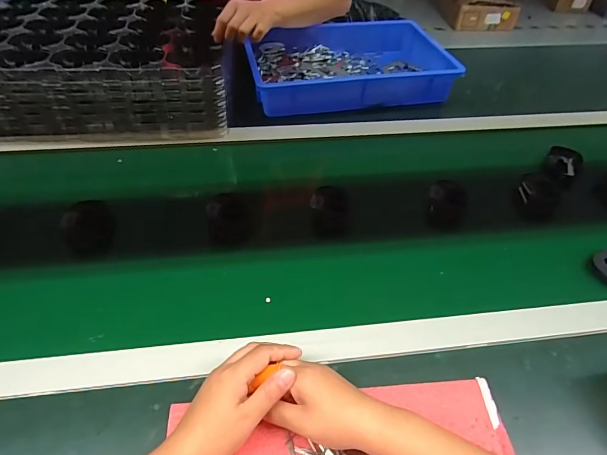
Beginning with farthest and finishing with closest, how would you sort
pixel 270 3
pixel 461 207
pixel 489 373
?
pixel 270 3
pixel 461 207
pixel 489 373

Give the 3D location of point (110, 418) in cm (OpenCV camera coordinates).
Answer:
(-20.3, 20.1, 40.7)

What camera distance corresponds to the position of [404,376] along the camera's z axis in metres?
0.449

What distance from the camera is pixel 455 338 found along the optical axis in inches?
19.16

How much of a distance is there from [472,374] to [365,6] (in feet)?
5.545

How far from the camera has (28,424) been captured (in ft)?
1.300

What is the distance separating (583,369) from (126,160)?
872mm

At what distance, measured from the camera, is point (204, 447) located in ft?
1.099

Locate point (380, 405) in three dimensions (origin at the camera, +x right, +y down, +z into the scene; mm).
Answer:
(70, 164, 355)

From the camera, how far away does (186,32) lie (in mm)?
774

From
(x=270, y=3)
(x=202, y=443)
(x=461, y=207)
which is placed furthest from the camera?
(x=270, y=3)

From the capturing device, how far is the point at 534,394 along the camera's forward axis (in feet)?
1.451

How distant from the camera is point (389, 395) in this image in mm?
426

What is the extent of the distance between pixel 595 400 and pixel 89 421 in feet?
1.830

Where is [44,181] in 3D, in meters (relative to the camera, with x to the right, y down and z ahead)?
(-0.517, -0.093, 0.774)

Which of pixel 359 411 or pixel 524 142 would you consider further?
pixel 524 142

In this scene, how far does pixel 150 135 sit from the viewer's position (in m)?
0.722

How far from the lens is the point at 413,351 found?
468mm

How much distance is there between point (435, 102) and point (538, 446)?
0.676 meters

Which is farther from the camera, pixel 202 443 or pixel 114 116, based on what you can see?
pixel 114 116

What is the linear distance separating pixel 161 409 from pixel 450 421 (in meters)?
0.309

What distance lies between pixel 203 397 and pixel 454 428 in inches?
10.34

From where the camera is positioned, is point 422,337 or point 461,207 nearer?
point 422,337
